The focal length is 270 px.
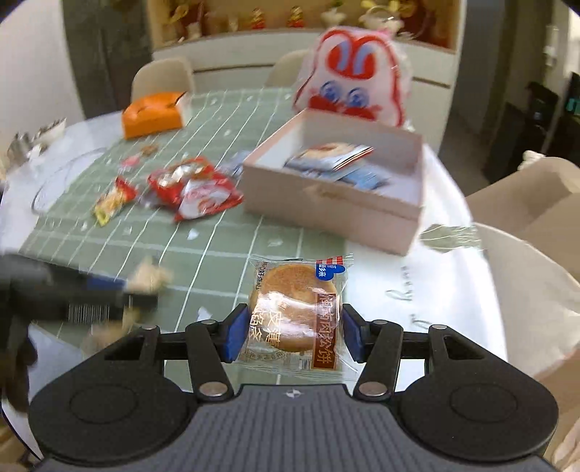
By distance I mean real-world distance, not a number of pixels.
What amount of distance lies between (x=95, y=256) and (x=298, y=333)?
30.0 centimetres

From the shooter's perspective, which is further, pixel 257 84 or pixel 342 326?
pixel 257 84

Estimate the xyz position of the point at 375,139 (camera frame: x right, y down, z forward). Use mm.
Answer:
(128, -166, 386)

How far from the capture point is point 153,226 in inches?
12.34

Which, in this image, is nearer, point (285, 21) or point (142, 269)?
point (142, 269)

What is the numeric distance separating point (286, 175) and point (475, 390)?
251mm

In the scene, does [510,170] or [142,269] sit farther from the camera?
[510,170]

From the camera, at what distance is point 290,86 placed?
0.866 meters

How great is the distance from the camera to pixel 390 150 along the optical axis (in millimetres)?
382

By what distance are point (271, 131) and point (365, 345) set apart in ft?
1.597

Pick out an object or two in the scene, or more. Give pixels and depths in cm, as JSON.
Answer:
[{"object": "open pink box", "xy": [336, 203], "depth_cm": 26.7}, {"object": "rabbit-face bag", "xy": [355, 80], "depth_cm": 37.6}, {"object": "round wrapped pastry", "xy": [295, 309], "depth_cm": 13.0}]

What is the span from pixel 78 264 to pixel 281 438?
14.09 inches

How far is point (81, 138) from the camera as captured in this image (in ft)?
2.075

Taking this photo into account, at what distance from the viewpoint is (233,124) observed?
20.83 inches

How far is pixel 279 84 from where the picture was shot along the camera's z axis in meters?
0.872

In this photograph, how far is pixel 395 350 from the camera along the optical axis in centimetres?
7.3

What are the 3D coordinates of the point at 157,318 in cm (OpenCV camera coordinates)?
(-12.9, 6.9, 22.7)

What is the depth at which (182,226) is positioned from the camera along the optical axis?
12.27 inches
